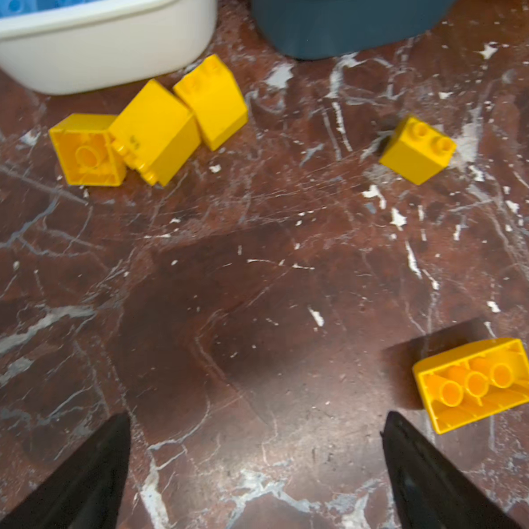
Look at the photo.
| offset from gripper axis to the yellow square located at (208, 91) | Left 0.027 m / up 0.092 m. |
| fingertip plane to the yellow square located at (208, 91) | 0.138 m. |
